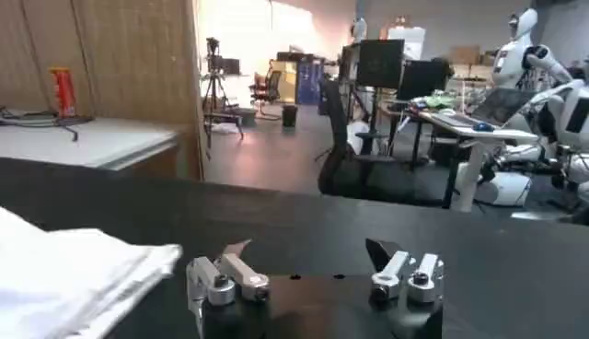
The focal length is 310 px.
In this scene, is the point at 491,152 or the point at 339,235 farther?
the point at 491,152

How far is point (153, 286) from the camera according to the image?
380mm

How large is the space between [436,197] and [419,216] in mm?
2262

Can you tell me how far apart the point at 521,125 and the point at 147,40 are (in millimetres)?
2493

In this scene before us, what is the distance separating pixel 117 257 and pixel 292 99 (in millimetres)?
6721

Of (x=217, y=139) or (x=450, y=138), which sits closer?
(x=450, y=138)

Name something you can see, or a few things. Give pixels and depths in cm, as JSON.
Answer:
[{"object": "shirt", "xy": [74, 275], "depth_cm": 35.0}]

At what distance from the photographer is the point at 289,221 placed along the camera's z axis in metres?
0.554

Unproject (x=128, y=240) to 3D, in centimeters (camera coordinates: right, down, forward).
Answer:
(-26.4, 10.2, 47.2)

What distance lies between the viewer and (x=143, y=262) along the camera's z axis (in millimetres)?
406

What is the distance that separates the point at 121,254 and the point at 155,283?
0.214 ft

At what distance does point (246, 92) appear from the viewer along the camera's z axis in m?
6.484

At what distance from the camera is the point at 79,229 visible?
0.484m

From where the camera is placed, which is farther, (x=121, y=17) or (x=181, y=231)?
(x=121, y=17)

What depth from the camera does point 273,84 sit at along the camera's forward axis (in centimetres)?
640.1

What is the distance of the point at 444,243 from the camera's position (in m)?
0.510

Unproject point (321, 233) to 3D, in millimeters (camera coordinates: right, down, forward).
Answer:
(41, 99, 522)

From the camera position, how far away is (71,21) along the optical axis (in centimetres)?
138.0
